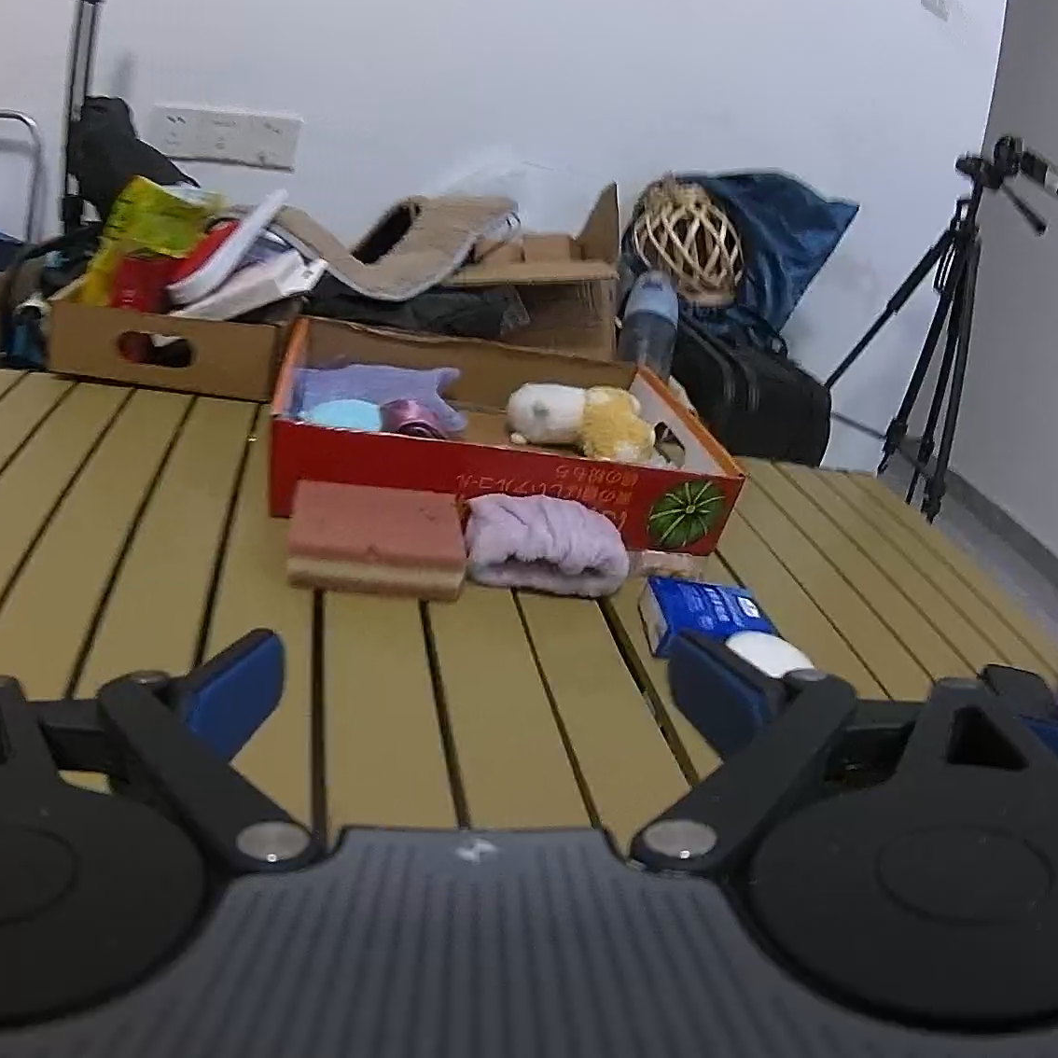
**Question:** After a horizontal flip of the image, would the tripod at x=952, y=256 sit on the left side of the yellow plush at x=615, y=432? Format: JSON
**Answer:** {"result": "yes"}

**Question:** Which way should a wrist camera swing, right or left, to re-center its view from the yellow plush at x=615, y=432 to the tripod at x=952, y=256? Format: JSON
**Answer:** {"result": "right"}

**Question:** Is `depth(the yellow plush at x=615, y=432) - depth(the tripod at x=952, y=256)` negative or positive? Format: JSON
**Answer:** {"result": "negative"}

